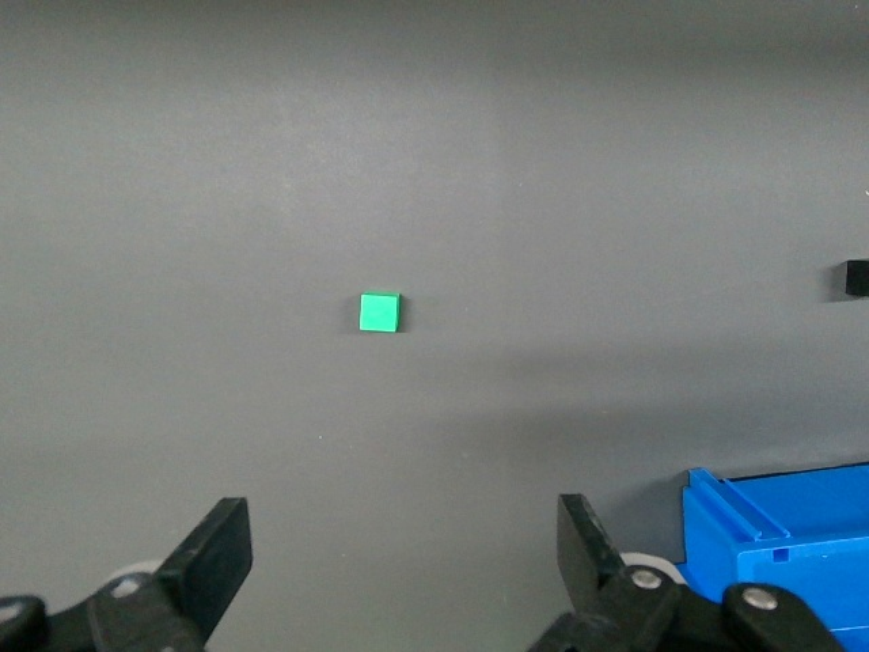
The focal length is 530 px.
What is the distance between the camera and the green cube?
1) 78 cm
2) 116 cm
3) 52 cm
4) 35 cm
3
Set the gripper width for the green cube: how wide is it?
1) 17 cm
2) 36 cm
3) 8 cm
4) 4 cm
4
